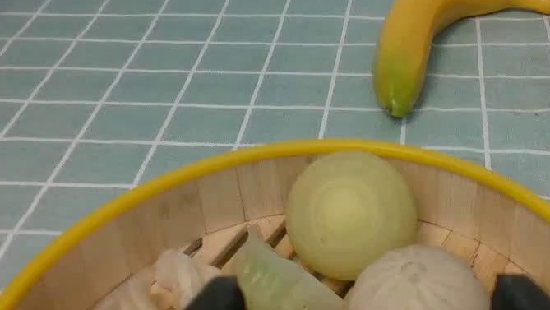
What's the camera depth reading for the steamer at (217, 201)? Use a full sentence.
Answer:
In this image, the depth of the steamer at (217, 201) is roughly 34.2 cm.
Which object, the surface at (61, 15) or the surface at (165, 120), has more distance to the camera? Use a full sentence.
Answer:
Depth comparison of the surface at (61, 15) and the surface at (165, 120): the farther is the surface at (61, 15).
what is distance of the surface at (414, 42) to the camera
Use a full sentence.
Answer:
Measured from the camera, the surface at (414, 42) is 42.8 cm away.
